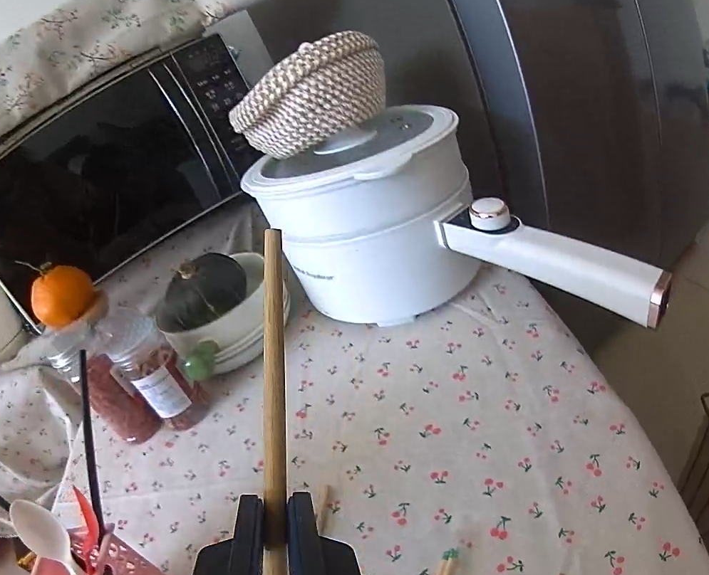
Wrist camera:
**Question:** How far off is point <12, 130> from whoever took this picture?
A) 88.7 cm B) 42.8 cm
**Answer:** B) 42.8 cm

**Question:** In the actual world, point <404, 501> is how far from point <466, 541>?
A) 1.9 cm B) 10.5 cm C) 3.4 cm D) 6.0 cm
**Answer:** D) 6.0 cm

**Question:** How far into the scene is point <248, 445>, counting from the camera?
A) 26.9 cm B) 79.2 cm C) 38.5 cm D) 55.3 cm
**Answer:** C) 38.5 cm

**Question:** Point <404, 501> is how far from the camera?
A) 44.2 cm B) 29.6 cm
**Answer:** B) 29.6 cm

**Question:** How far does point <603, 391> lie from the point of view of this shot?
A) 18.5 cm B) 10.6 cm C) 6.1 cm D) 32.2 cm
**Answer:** D) 32.2 cm

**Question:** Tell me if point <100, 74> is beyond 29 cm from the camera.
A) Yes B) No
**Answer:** A) Yes

